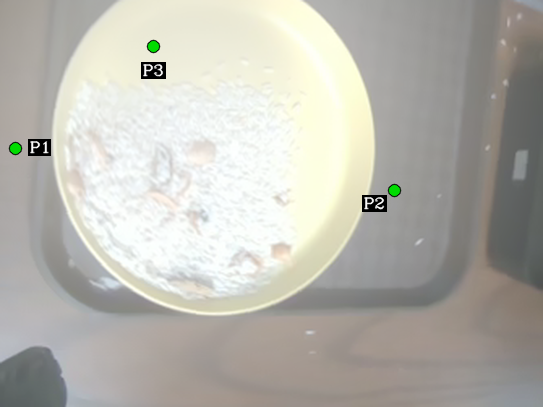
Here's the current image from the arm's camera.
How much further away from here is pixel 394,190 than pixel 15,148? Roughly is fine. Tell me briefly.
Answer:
Roughly 0.11 metres farther from the camera.
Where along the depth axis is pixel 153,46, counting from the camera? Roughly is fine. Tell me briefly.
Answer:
That's 0.28 metres.
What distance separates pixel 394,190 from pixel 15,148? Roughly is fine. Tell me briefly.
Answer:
The distance is about 0.24 metres.
